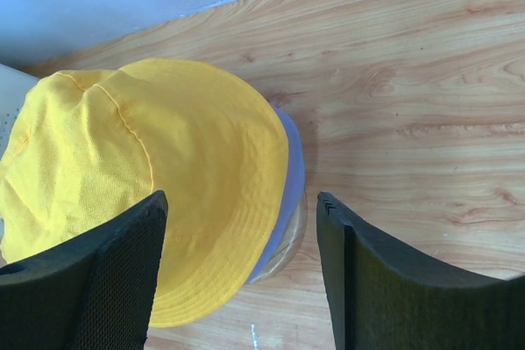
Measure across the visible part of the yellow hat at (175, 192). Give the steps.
Physical size ~ 20.8 cm
Endpoints: (15, 121), (269, 234)
Size in pixels = sqrt((269 - 15)**2 + (234 - 121)**2) = 278 px
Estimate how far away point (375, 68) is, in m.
0.388
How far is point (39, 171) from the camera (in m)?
0.224
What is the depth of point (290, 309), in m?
0.384
